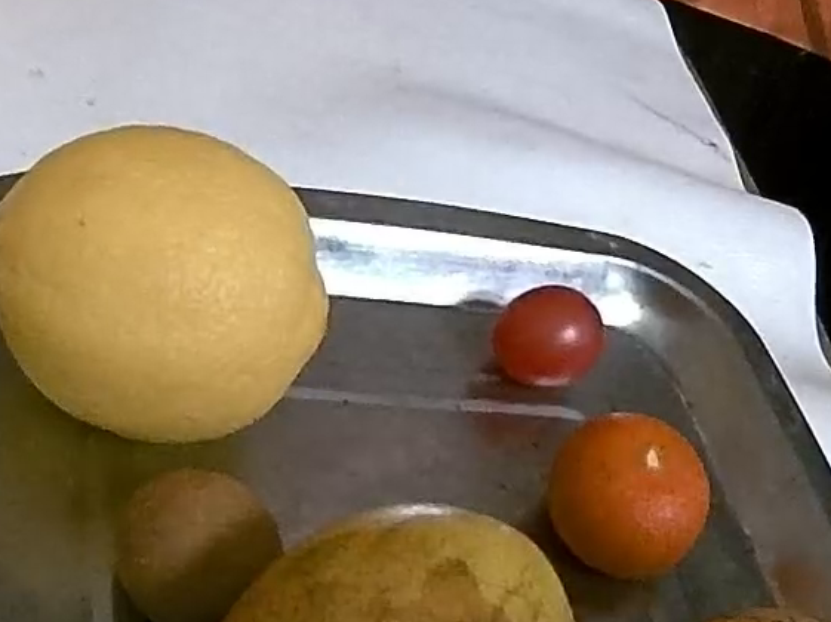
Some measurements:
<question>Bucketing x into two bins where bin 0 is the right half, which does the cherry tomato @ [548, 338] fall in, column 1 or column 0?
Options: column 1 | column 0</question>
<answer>column 0</answer>
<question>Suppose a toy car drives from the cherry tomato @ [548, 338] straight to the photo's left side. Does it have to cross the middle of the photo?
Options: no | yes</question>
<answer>yes</answer>
